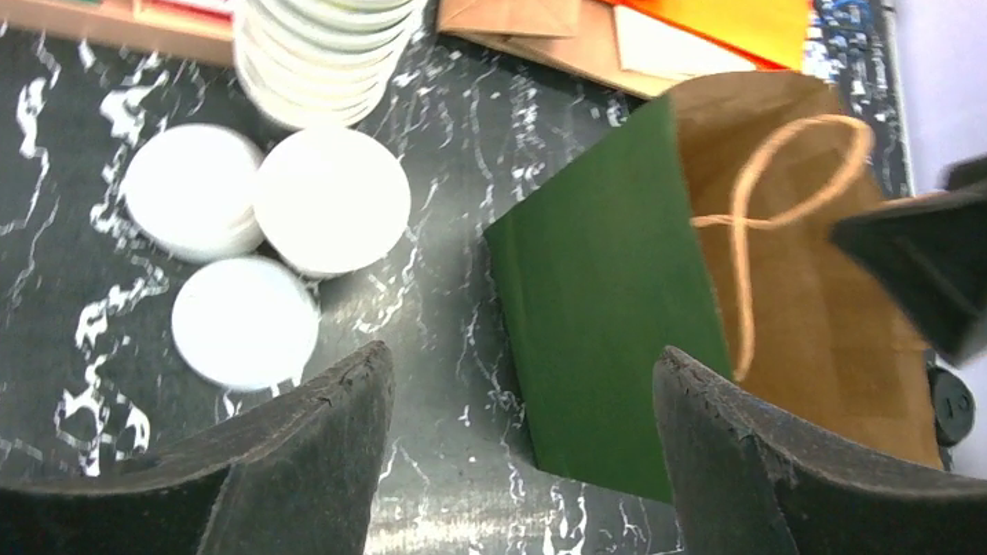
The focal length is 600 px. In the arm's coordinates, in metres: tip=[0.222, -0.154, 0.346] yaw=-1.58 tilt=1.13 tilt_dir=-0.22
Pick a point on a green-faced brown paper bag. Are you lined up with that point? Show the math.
Green-faced brown paper bag: pixel (624, 278)
Going straight down, the gripper lands at: (345, 393)
Offset right in the image ≈ 0.114 m
Offset up in the image ≈ 0.058 m
Image right, in the arm's axes = (cos(yaw), sin(yaw)) = (cos(-1.58), sin(-1.58)) = (-0.009, -1.000)
Image up, in the arm's axes = (-sin(yaw), cos(yaw)) = (1.000, -0.009)
Move = offset right × image right + offset up × image up = 0.114 × (-0.009, -1.000) + 0.058 × (1.000, -0.009) = (0.057, -0.115) m
Goal = tip + move = (0.222, -0.154) + (0.057, -0.115) = (0.279, -0.269) m
Length of the move = √(0.057² + (-0.115)²) = 0.128 m
Lined up (within 0.02 m)? 0.128 ≥ 0.02, so no
